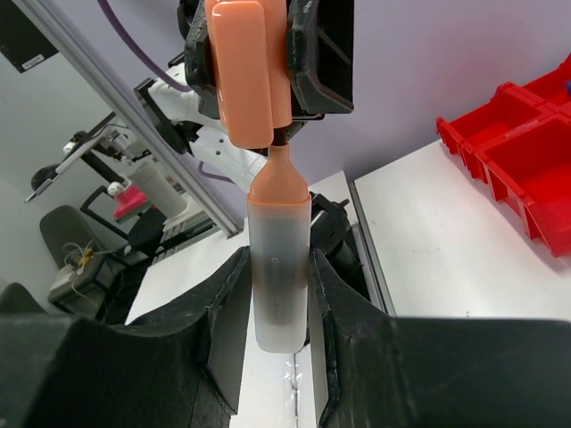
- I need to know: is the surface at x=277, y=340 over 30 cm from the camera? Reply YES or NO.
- NO
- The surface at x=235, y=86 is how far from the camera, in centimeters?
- Roughly 10.1 cm from the viewpoint.
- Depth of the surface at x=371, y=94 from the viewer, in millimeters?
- Its depth is about 702 mm.
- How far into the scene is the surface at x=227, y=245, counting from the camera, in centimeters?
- It's roughly 83.7 cm from the lens.
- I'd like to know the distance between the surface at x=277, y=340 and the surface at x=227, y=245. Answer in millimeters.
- roughly 698 mm
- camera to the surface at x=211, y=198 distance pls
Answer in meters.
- About 0.814 m.
